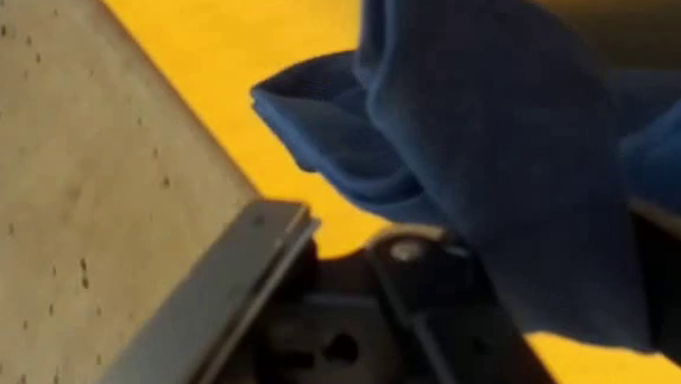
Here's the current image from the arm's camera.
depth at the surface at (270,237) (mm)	131
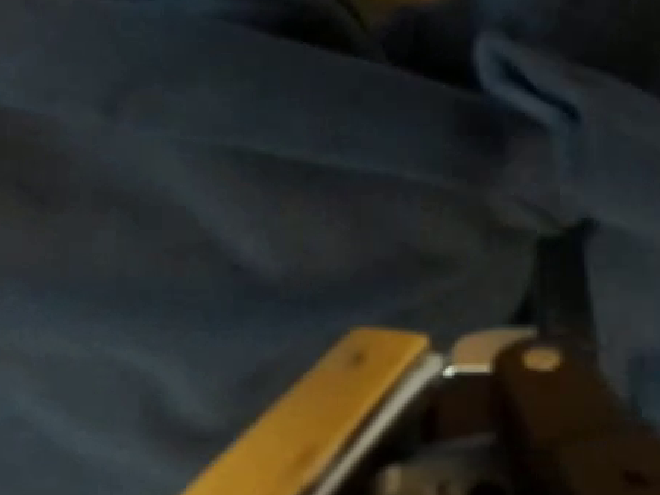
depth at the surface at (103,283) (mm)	214
